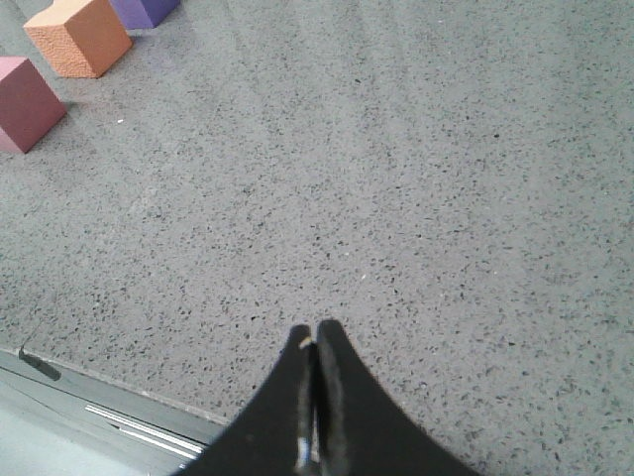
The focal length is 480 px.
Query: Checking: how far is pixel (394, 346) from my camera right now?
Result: approx. 0.225 metres
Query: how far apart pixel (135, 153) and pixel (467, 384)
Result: approx. 0.308 metres
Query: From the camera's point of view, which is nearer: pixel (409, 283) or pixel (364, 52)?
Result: pixel (409, 283)
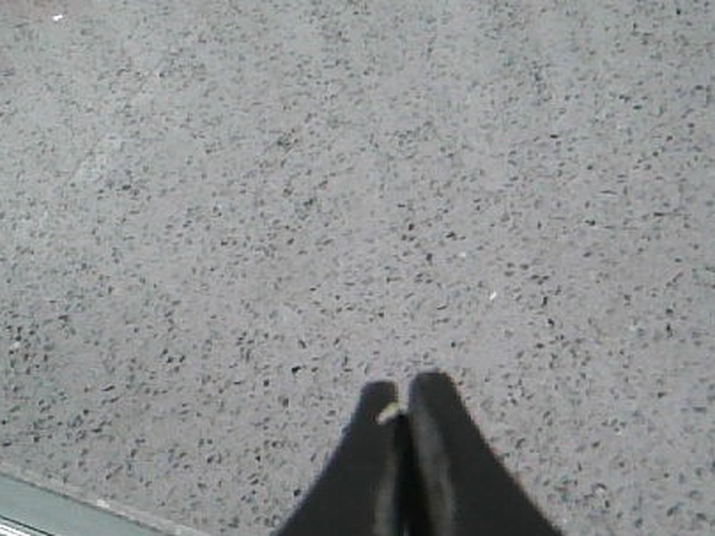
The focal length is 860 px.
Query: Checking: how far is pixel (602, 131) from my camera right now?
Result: approx. 0.279 metres
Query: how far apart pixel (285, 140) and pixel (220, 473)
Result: approx. 0.131 metres
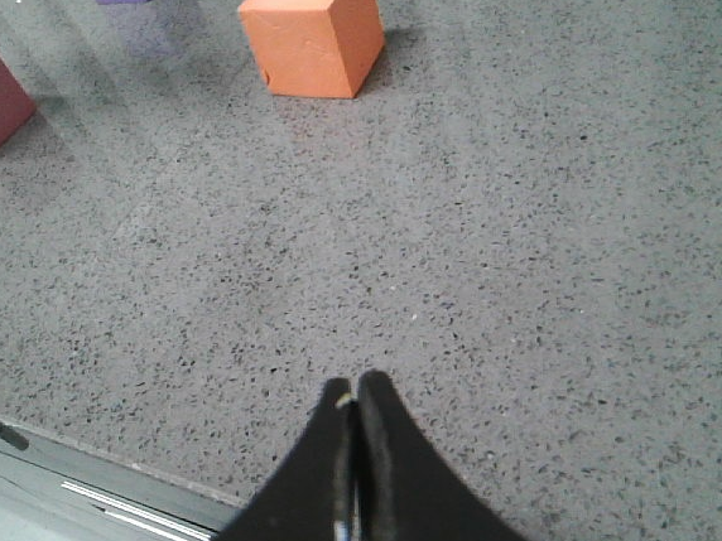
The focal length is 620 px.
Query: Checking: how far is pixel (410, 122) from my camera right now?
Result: approx. 0.338 metres
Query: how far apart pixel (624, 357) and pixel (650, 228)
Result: approx. 0.062 metres
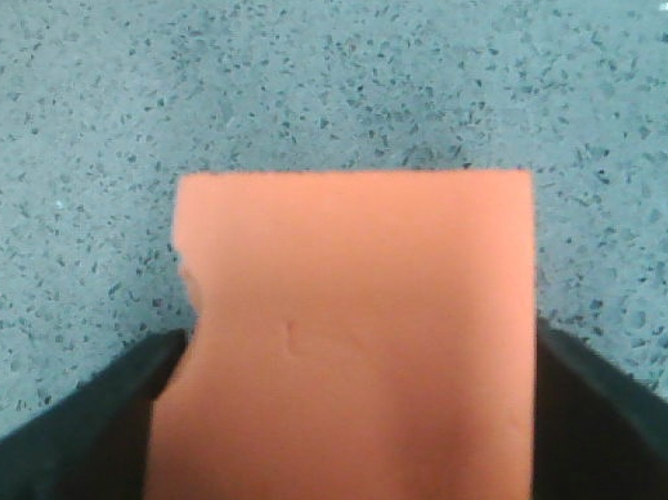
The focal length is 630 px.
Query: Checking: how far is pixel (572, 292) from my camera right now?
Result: approx. 0.144 metres
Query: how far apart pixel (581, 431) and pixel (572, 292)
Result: approx. 0.058 metres
